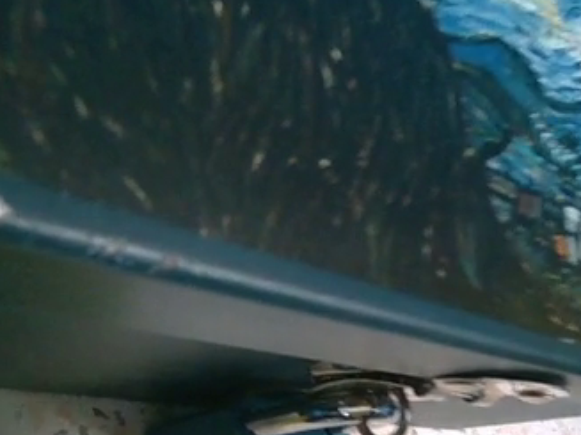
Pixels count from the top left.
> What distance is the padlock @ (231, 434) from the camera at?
The camera is 10.2 cm from the padlock @ (231, 434).
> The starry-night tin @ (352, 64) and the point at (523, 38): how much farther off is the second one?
About 2.4 cm further away.
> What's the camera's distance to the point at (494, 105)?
7.7 cm, roughly.
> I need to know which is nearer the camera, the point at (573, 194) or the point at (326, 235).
Closer: the point at (326, 235)
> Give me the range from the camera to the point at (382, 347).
Approximately 6.3 cm.
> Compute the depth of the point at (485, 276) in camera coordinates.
Approximately 6.7 cm.
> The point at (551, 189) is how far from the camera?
Its depth is about 8.1 cm.
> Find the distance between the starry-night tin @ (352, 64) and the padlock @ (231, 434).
Roughly 6.1 cm.
